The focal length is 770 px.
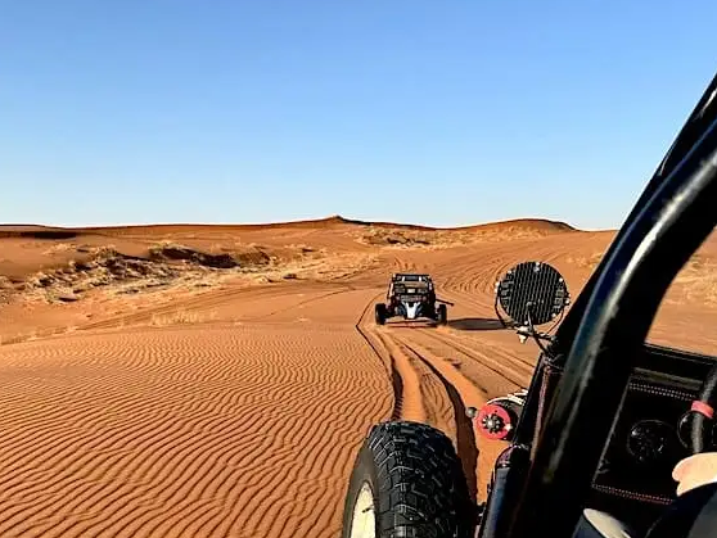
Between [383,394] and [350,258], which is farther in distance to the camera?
[350,258]

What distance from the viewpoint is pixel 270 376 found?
38.2ft

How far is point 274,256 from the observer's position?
2133 inches

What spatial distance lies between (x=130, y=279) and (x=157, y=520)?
3328 centimetres

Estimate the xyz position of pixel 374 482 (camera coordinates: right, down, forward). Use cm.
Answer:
(6, 74, 264)

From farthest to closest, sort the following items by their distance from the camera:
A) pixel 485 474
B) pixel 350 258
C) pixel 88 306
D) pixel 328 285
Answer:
pixel 350 258 → pixel 328 285 → pixel 88 306 → pixel 485 474

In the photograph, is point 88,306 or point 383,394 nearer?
point 383,394

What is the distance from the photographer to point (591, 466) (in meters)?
1.09

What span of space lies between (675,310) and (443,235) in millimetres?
78843

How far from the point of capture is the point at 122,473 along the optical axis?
21.4 feet

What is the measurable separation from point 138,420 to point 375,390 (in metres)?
3.83

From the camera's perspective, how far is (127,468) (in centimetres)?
665

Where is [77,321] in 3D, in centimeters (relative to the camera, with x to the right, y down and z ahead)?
(-928, 174, 2491)

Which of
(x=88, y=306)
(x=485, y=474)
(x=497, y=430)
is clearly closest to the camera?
(x=497, y=430)

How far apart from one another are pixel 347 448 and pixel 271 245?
5222 centimetres

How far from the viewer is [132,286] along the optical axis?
3334cm

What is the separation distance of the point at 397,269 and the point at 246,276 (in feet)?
28.0

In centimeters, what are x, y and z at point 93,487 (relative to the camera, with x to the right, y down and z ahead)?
(-218, 180, 614)

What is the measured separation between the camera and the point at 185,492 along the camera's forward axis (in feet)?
20.3

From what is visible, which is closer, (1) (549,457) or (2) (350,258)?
(1) (549,457)

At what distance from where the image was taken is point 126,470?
6.58 metres

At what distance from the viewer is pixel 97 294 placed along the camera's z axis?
31.8 metres

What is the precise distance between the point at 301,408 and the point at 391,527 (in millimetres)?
7347
